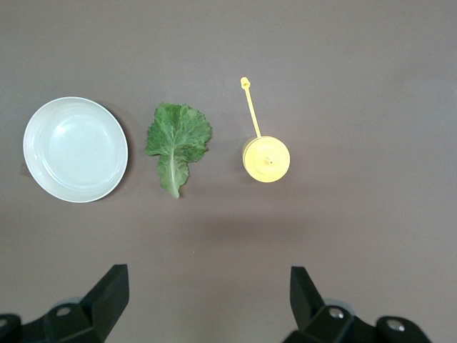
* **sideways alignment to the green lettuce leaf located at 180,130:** Left: 79 mm.
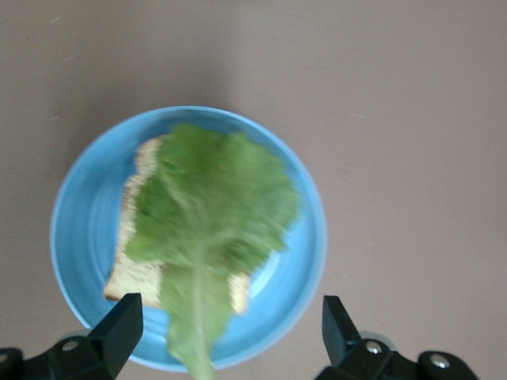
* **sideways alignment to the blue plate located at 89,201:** Left: 108 mm.
